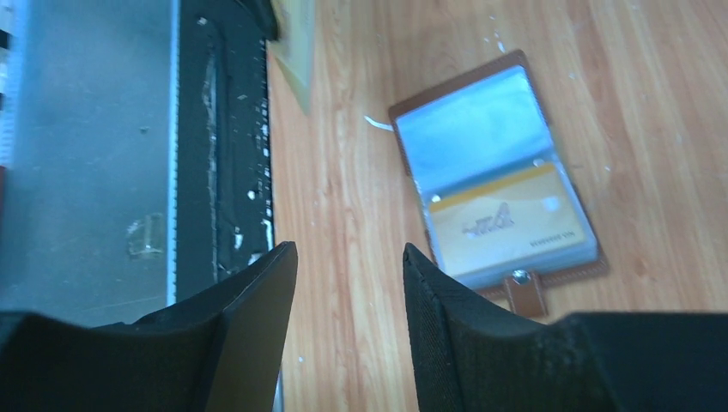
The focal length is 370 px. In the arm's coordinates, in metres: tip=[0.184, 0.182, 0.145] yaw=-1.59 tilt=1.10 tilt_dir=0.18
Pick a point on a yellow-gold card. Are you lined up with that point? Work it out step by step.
Yellow-gold card: at (509, 221)
Spot straight below the gripper: (418, 264)
Gap right in the image: about 0.064 m
Gap up in the image: about 0.026 m
Image right, in the arm's axes = (cos(yaw), sin(yaw)) = (cos(-1.59), sin(-1.59)) = (-0.019, -1.000)
Image up, in the arm's axes = (-sin(yaw), cos(yaw)) = (1.000, -0.019)
Move = gap right * image right + gap up * image up = 0.064 * (-0.019, -1.000) + 0.026 * (1.000, -0.019) = (0.025, -0.064) m
New position = tip + move = (0.184, 0.182) + (0.025, -0.064) = (0.209, 0.118) m
Length of the move = sqrt(0.025^2 + (-0.064)^2) = 0.069 m
Lined up (within 0.02 m)? 0.069 >= 0.02, so no
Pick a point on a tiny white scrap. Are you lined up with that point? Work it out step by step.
Tiny white scrap: at (375, 124)
Spot straight below the gripper: (418, 264)
Gap right in the image: about -0.033 m
Gap up in the image: about 0.115 m
Image right, in the arm's axes = (cos(yaw), sin(yaw)) = (cos(-1.59), sin(-1.59)) = (-0.019, -1.000)
Image up, in the arm's axes = (-sin(yaw), cos(yaw)) = (1.000, -0.019)
Move = gap right * image right + gap up * image up = -0.033 * (-0.019, -1.000) + 0.115 * (1.000, -0.019) = (0.116, 0.031) m
New position = tip + move = (0.184, 0.182) + (0.116, 0.031) = (0.300, 0.213) m
Length of the move = sqrt(0.116^2 + 0.031^2) = 0.120 m
Lined up (within 0.02 m)? 0.120 >= 0.02, so no
